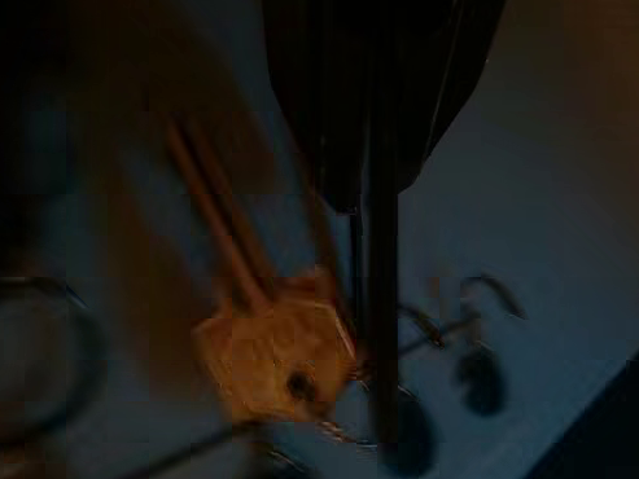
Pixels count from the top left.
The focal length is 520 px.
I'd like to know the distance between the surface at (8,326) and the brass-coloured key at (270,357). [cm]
5.3

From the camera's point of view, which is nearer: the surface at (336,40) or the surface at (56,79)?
surface at (336,40)

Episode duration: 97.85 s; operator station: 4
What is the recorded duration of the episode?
The recorded duration of the episode is 97.85 s.

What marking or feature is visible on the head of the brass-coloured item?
A small dark round hole is visible in it.

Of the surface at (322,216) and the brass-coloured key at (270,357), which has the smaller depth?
brass-coloured key at (270,357)

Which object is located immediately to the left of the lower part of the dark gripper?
A brass-coloured key

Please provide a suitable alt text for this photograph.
A dimly lit, blurry close-up shows a brass-coloured key and metal rings near a dark gripper.

